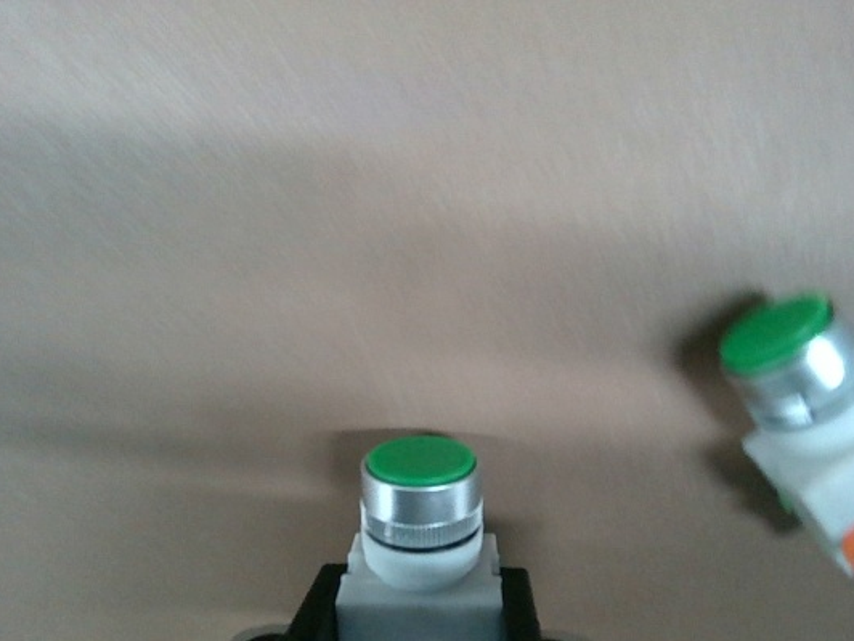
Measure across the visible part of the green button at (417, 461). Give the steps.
Real size: about 2.5 cm
Opposite edges: (366, 461), (475, 461)
Size in the image = 475 - 366 = 109 px
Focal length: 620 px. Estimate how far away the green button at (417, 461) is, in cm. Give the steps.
Distance from the camera = focal length * real size / size in the image = 620 * 2.5 / 109 = 14.2 cm
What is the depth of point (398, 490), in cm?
13.1
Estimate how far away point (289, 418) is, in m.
0.151
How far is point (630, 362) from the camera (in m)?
0.149
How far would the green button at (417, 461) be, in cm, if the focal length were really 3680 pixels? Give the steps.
Distance from the camera = focal length * real size / size in the image = 3680 * 2.5 / 109 = 84.4 cm
